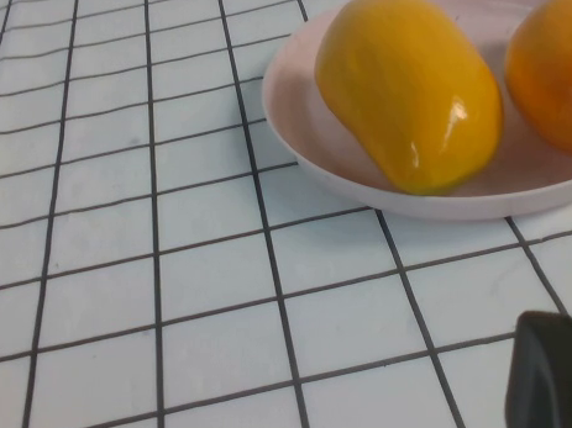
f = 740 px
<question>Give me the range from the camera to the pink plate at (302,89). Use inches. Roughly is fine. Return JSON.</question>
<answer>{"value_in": 15}</answer>
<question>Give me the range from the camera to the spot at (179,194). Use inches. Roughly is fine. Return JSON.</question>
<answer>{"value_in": 14}</answer>
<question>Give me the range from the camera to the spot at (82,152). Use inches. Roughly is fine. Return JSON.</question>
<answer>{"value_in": 15}</answer>
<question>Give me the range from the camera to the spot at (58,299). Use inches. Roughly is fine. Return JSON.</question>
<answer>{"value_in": 12}</answer>
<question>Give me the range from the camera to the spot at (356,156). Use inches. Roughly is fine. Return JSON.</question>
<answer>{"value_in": 13}</answer>
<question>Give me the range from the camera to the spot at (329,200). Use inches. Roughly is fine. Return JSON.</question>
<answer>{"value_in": 13}</answer>
